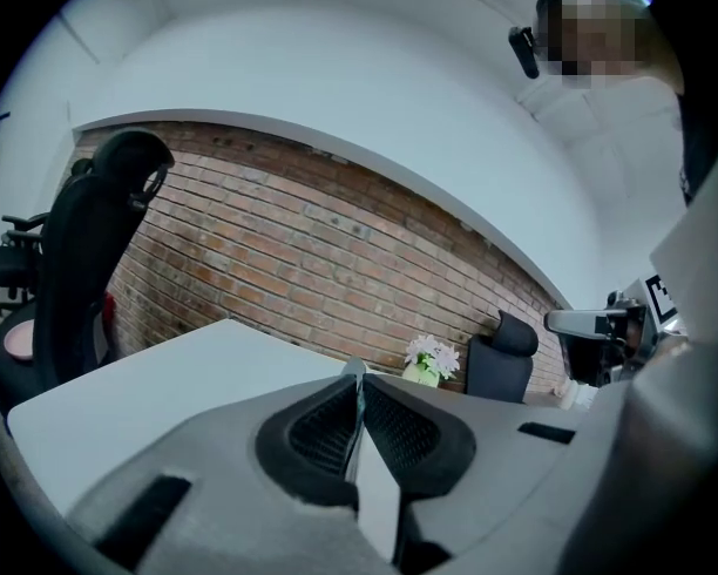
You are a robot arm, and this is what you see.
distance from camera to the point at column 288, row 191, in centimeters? 57.9
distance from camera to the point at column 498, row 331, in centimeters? 62.8
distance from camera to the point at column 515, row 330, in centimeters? 64.3
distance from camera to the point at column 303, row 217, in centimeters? 59.3
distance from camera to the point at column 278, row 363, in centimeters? 41.5
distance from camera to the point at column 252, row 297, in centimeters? 56.9
